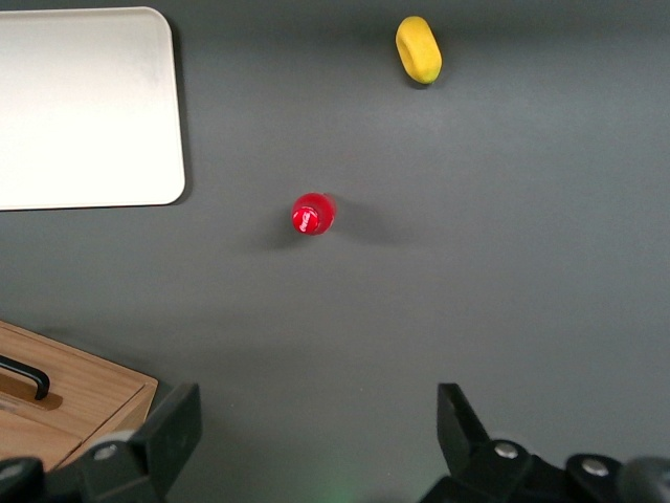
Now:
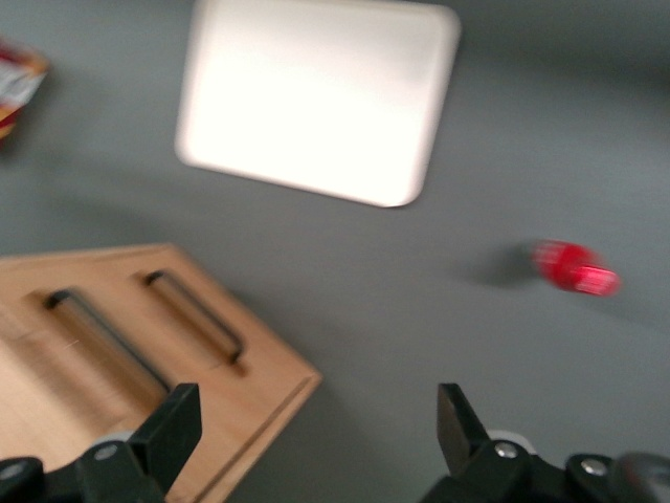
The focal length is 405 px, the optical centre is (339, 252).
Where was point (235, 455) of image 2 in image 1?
hidden
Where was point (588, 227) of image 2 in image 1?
[337, 176]
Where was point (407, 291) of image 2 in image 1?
[207, 277]
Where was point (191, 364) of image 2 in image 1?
out of view
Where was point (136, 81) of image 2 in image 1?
out of view
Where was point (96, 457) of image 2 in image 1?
on the gripper
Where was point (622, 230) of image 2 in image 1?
[363, 170]
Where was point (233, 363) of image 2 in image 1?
[41, 398]
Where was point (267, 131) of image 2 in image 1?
[20, 161]
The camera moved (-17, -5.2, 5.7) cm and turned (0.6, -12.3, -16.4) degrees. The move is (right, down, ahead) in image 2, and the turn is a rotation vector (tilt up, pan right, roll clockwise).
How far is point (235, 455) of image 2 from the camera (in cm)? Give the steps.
Same point in image 1: hidden, so can't triangulate
Estimated depth ≈ 41.2 cm
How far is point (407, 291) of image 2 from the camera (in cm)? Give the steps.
Same point in image 1: (207, 277)
Lens distortion: small
Corrected for the turn = (207, 277) rotated by (-0.6, 12.3, 16.4) degrees = (295, 255)
Parallax in x = 295 − 407 = -112 px
Pixels from centre = 295 − 339 = -44 px
Depth = (focal length × move right − pixels from centre × move ahead) ÷ parallax = (405 × (-17) − (-44) × 5.7) ÷ (-112) = (-6885 − (-250.8)) ÷ (-112) = -6634.2 ÷ (-112) = 59.2 cm
